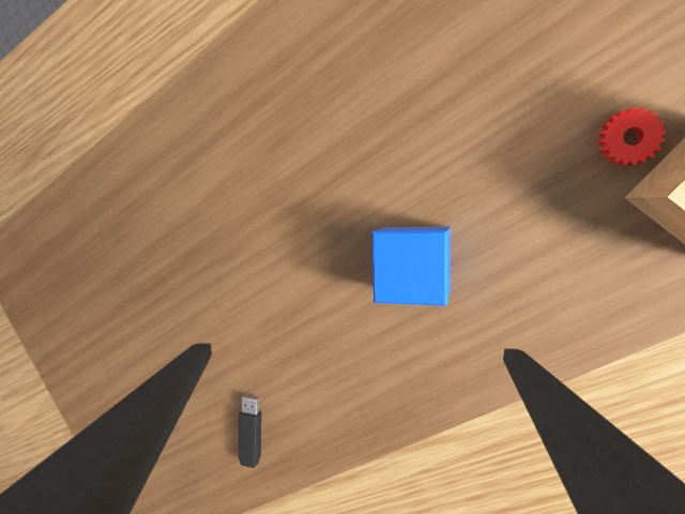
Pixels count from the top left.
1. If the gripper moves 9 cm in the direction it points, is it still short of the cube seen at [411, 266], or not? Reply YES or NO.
YES.
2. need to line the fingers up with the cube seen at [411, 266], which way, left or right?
Easy: right.
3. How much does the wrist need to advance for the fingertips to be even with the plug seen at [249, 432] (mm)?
Approx. 148 mm.
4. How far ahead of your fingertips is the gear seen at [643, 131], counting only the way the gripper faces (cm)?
Still 13.2 cm.
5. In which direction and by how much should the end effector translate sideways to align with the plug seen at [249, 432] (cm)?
Roughly 7.9 cm left.
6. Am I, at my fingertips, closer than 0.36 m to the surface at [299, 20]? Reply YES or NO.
YES.
